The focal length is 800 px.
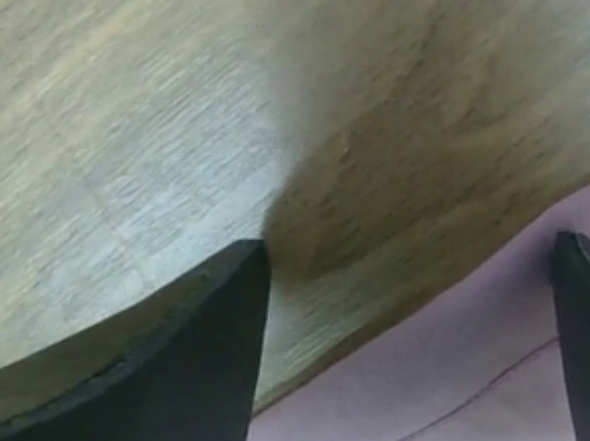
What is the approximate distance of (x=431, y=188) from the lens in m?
0.148

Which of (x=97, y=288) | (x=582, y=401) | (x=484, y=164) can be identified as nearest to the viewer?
(x=582, y=401)

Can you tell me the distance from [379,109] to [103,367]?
0.073 metres

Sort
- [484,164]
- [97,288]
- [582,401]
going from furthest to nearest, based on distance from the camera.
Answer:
[97,288] > [484,164] > [582,401]

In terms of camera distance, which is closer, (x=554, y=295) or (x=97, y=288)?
(x=554, y=295)

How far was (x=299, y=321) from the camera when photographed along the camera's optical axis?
161 mm

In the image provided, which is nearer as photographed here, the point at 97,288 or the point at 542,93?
the point at 542,93

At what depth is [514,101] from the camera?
0.140 m

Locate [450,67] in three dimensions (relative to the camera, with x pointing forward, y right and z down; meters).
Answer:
(0.141, 0.028, -0.028)

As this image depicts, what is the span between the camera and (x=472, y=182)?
0.146 m

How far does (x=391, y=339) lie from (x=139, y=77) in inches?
2.72

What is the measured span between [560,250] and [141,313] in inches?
2.89

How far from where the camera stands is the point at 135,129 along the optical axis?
15.7 centimetres

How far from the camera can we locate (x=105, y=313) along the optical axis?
169mm

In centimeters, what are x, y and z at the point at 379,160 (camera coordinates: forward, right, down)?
(14.8, 1.6, -1.1)

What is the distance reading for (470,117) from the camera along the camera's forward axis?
14.2 centimetres

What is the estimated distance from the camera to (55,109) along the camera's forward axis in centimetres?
15.9

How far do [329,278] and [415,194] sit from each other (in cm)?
2.4

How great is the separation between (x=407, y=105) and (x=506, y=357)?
2.08 inches

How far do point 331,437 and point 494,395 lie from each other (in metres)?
0.034

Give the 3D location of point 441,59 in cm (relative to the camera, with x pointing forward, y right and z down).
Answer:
(14.1, 2.6, -2.9)

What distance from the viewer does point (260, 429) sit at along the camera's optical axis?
0.169 meters

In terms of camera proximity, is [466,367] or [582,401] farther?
[466,367]
